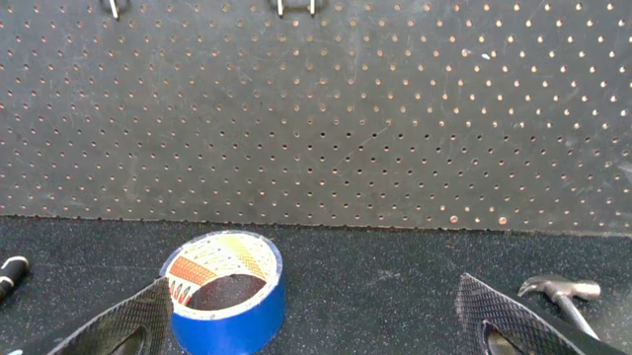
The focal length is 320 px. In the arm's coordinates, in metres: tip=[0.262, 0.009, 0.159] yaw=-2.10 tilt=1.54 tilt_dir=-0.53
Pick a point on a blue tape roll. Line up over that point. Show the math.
Blue tape roll: pixel (226, 290)
Going straight down, the gripper lands: below the image
Offset right in the image ≈ -0.080 m
Offset up in the image ≈ 0.126 m
Image right, in the arm's axes = (cos(yaw), sin(yaw)) = (cos(-2.10), sin(-2.10)) = (-0.505, -0.863)
Image up, in the arm's axes = (-sin(yaw), cos(yaw)) = (0.863, -0.505)
Move = offset right · image right + offset up · image up = -0.080 · (-0.505, -0.863) + 0.126 · (0.863, -0.505) = (0.149, 0.005) m
Goal = tip + move = (0.262, 0.009) + (0.149, 0.005) = (0.411, 0.014) m
Length of the move = √(0.149² + 0.005²) = 0.149 m
Lined up before the move (within 0.02 m)? 0.149 ≥ 0.02, so no
